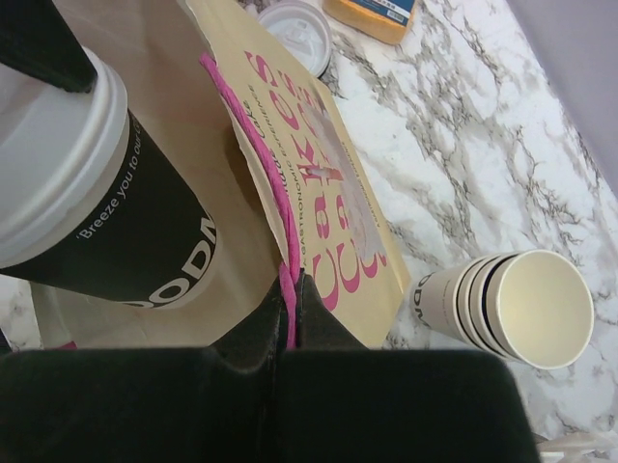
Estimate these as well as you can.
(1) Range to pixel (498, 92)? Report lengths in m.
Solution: 0.498
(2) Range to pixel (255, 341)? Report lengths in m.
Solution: 0.083
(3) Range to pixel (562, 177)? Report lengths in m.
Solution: 0.502
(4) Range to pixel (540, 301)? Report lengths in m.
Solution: 0.319
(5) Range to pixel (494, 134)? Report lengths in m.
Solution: 0.488
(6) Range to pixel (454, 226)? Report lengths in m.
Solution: 0.459
